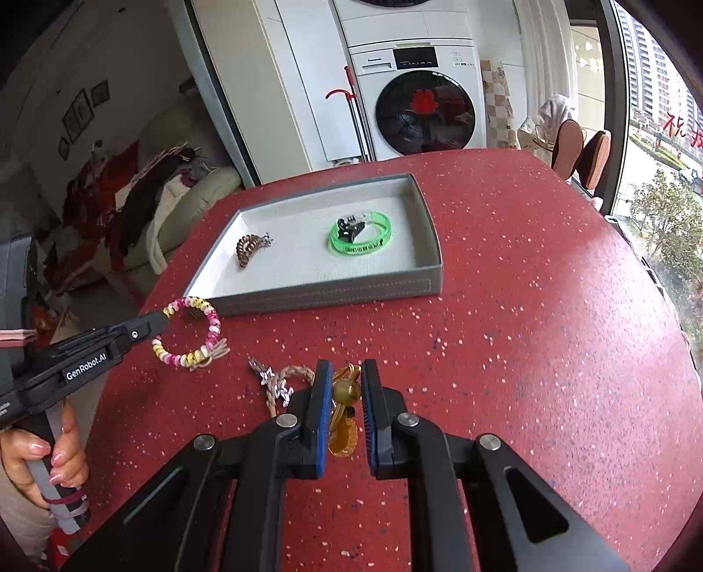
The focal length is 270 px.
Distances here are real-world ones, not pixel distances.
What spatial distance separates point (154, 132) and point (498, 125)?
81.39 inches

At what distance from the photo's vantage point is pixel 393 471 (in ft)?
0.201

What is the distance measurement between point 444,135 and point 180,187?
1294 mm

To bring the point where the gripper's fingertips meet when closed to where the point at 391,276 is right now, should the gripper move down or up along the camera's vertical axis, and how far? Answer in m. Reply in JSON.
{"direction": "up", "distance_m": 0.057}

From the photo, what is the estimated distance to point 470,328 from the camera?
0.214 m

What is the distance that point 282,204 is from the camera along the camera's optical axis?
410mm

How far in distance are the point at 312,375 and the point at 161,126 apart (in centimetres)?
190.4

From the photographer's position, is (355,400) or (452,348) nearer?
(355,400)

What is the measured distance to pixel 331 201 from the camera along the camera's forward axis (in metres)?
0.400

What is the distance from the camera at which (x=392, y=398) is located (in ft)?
0.286

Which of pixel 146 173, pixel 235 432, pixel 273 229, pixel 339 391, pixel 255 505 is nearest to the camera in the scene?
pixel 255 505

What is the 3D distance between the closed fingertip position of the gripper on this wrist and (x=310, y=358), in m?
0.111

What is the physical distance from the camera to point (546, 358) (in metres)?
0.173

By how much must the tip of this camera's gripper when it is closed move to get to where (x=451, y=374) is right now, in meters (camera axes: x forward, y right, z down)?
(0.062, 0.082, 0.021)

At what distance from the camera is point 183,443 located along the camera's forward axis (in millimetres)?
198

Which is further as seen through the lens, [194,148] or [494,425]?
[194,148]

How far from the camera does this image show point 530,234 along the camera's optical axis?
0.269m

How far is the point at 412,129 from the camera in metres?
1.109

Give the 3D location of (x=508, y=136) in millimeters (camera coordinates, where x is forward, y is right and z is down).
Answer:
(1045, 878, -875)

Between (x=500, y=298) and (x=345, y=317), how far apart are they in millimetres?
151

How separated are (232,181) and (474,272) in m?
1.191

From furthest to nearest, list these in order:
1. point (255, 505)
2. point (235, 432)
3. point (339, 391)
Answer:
point (235, 432) > point (339, 391) > point (255, 505)

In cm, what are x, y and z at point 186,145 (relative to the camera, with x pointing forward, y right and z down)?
(106.8, -82.6, -80.9)

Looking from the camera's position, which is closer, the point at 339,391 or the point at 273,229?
the point at 339,391

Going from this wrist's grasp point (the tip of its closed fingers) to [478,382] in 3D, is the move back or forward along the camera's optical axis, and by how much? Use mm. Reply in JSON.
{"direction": "forward", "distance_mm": 52}

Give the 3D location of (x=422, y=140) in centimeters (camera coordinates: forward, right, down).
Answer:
(114.4, 39.5, -80.0)

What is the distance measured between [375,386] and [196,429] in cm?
21.2
